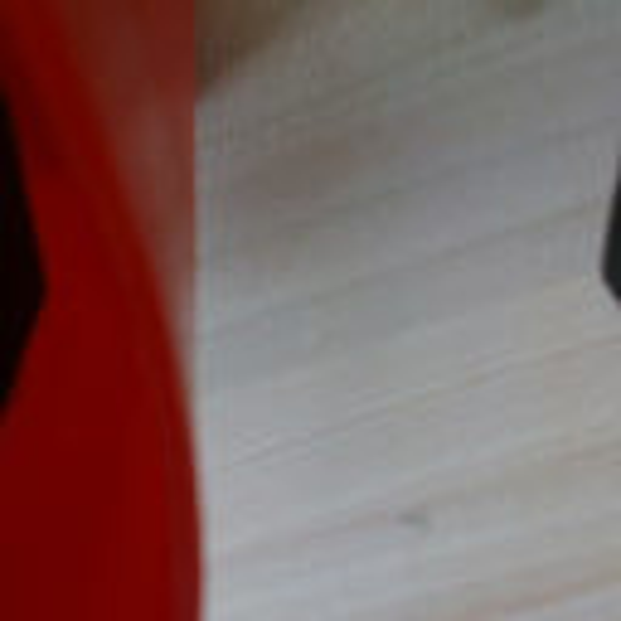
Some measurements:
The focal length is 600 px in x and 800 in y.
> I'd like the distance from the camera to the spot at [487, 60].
4.0 inches
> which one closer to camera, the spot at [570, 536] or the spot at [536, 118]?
the spot at [536, 118]
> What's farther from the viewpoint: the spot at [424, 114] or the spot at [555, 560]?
the spot at [555, 560]
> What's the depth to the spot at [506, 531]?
5.7 inches
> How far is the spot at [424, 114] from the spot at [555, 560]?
3.7 inches
